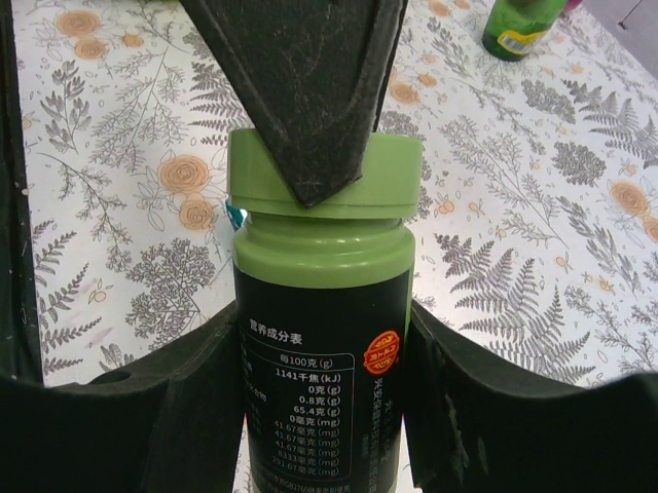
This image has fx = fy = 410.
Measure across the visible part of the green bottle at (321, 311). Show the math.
Physical size ≈ 4.4 cm
Edge pixels: (238, 311), (408, 311)
Size in the image = 408 - 238 = 170 px
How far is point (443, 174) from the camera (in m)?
0.375
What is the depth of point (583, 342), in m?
0.316
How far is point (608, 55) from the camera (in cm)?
51.8
